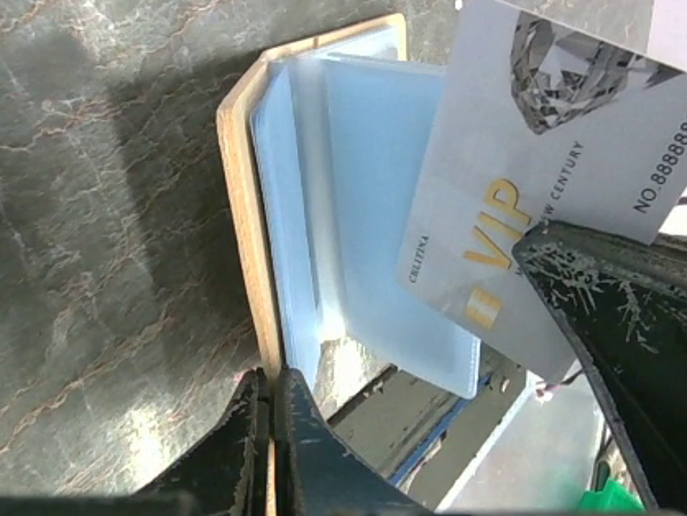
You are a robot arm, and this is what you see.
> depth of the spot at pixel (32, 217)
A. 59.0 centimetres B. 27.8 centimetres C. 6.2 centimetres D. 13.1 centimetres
D
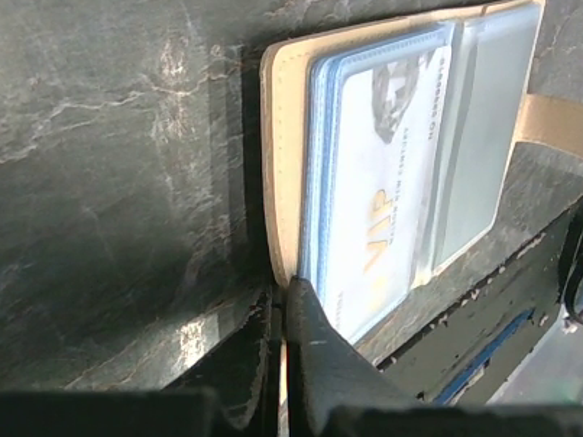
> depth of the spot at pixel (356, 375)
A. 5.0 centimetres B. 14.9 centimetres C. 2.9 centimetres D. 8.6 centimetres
D
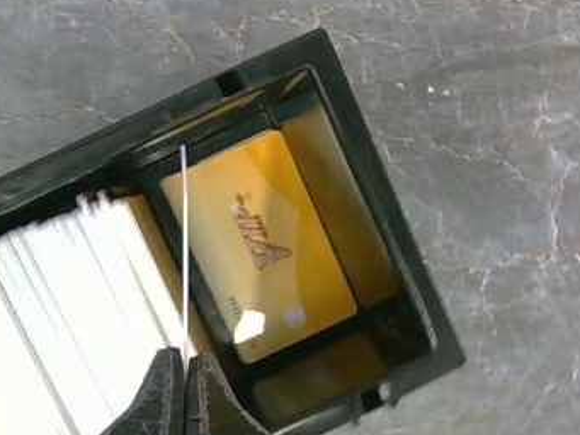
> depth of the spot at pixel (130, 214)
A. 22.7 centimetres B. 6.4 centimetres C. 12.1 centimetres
A
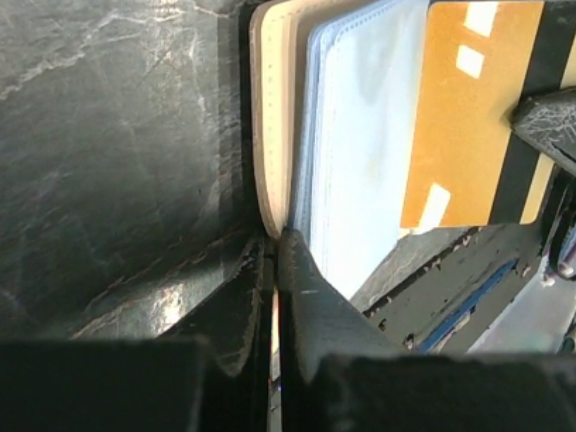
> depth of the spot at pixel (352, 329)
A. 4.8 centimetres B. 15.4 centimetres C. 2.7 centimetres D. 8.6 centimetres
D
